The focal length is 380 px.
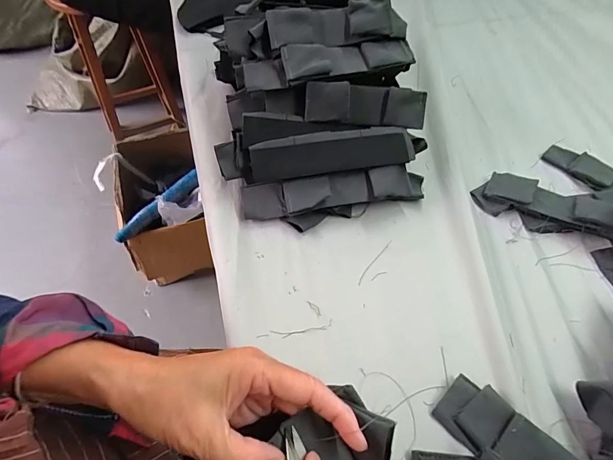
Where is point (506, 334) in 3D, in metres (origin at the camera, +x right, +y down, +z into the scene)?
(0.198, 0.104, 0.372)

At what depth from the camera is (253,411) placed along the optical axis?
24.4 centimetres

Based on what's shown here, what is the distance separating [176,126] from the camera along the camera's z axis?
144.7 centimetres

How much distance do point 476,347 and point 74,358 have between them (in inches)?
13.15

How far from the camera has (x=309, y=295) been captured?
15.24 inches

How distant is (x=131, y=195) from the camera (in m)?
1.233

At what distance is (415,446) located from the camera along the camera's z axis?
310 millimetres

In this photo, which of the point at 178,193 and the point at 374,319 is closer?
the point at 374,319

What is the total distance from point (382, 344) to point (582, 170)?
0.378 meters

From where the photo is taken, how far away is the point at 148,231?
98.7 cm

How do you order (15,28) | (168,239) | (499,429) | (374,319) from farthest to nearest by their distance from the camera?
1. (15,28)
2. (168,239)
3. (374,319)
4. (499,429)

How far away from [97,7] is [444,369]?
1.212m

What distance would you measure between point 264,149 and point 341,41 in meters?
0.166

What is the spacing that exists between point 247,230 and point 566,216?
0.368 m

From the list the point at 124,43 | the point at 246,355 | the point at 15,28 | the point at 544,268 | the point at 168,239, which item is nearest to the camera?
the point at 246,355

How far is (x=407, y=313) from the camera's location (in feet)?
1.253

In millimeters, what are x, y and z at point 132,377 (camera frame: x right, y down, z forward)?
(-103, 87, 222)

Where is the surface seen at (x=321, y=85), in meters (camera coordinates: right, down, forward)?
(0.018, -0.168, 0.438)

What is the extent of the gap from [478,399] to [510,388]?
0.142 ft

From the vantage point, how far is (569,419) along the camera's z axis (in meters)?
0.326

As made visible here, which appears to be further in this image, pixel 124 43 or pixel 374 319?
pixel 124 43

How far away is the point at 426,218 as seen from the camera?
45.2 centimetres

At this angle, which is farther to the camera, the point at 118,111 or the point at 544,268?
the point at 118,111
